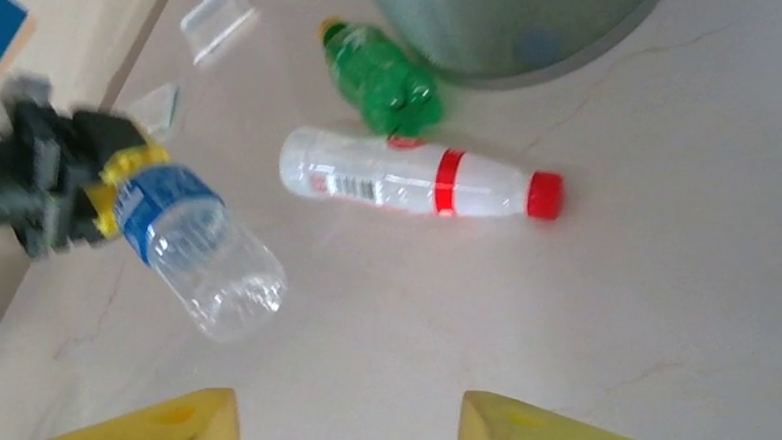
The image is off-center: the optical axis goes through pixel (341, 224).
Input: In cm, what are the coordinates of the green bottle in a camera-aligned frame (x right, y down, z forward) whose origin is the gripper's fingertip point?
Output: (3.1, -14.0, 30.6)
